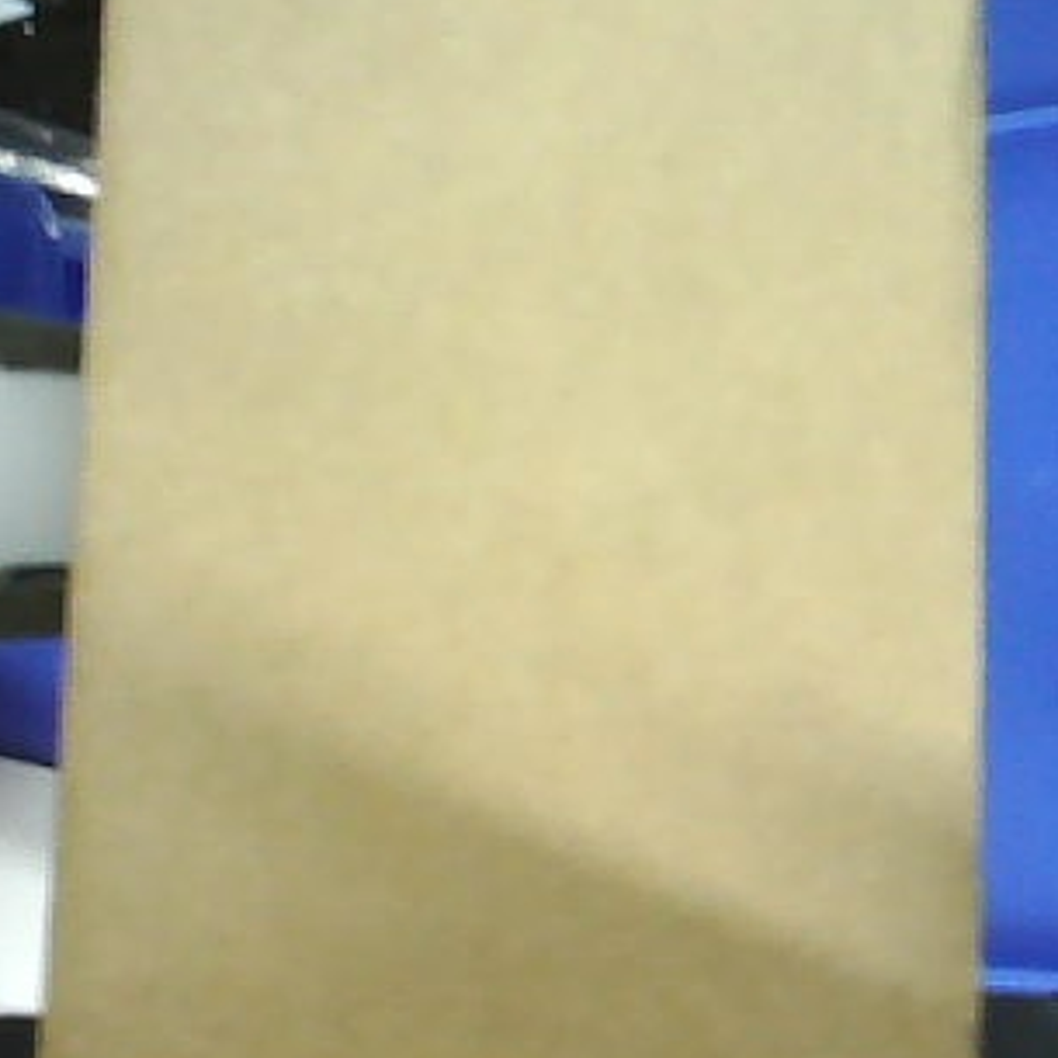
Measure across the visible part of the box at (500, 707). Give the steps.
Physical size ≈ 4.5 cm
Opposite edges: (72, 705), (980, 710)
Size in the image = √((980 - 72)² + (710 - 705)²) = 908 px
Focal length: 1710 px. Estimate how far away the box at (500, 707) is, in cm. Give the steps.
Depth = focal length × physical size / size in the image = 1710 × 4.5 / 908 = 8.5 cm
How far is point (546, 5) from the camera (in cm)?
8.8
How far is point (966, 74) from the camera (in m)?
0.09
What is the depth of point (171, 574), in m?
0.09
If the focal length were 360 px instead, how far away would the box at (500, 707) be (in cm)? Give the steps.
Depth = focal length × physical size / size in the image = 360 × 4.5 / 908 = 1.8 cm
